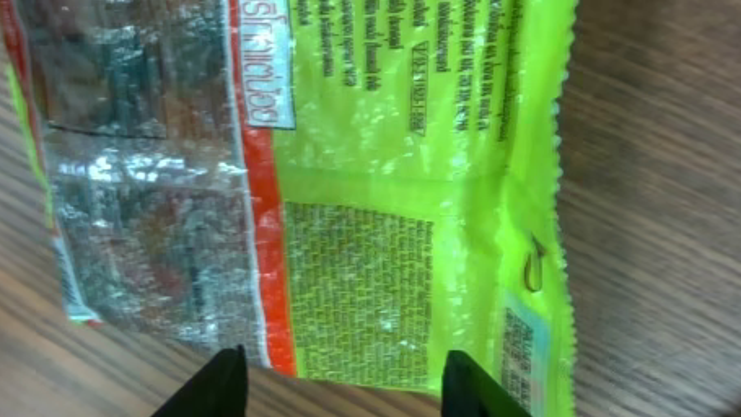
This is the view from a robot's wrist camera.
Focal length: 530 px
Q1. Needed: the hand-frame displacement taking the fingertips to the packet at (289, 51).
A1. You'd move 0.5 inches left, 1.9 inches up and 1.7 inches forward.

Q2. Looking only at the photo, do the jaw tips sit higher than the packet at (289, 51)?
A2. No.

